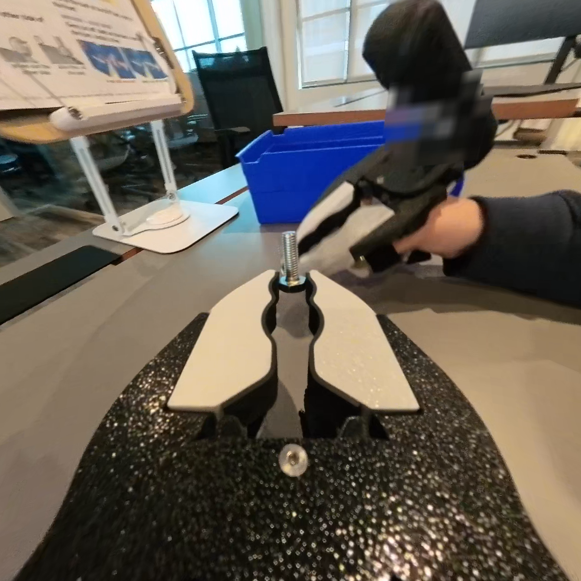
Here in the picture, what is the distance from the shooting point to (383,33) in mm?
127

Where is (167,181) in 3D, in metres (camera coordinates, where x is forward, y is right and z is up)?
(0.466, -0.236, 0.208)

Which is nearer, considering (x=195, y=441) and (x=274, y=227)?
(x=195, y=441)

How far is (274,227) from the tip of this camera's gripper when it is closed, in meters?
0.260

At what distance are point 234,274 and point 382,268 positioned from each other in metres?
0.172

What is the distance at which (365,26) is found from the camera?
3046 millimetres

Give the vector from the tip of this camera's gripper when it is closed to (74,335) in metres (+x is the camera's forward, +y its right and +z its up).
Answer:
(0.097, -0.214, -0.053)

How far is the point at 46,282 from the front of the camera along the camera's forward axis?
0.321 meters

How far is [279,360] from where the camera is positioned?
19.8 centimetres

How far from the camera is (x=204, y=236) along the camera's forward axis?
377 millimetres

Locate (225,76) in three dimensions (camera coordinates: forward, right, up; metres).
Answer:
(1.264, -0.335, 1.111)

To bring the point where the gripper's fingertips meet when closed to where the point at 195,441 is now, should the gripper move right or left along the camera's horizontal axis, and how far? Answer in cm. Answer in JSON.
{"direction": "left", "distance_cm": 2.2}

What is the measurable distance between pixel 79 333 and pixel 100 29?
14.76 inches

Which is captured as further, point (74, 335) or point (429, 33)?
point (74, 335)

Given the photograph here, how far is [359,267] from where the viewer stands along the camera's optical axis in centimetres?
20.5

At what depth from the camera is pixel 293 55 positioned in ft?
11.448

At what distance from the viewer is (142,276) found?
31.1 cm

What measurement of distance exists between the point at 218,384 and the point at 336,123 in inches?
33.94

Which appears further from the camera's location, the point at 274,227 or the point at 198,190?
the point at 198,190

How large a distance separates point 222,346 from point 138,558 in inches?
1.92

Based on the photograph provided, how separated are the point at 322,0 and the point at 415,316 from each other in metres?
4.668

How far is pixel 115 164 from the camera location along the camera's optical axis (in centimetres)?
232.9

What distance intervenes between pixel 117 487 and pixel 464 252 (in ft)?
0.872

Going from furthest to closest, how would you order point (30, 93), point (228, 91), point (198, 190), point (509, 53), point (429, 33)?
point (509, 53)
point (228, 91)
point (198, 190)
point (30, 93)
point (429, 33)

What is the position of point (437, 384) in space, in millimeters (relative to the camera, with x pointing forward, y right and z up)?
(69, 42, -27)

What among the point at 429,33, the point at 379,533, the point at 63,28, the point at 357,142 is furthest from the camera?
the point at 357,142

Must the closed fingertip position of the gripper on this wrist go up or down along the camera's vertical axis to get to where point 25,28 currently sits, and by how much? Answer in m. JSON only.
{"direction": "up", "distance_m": 0.249}
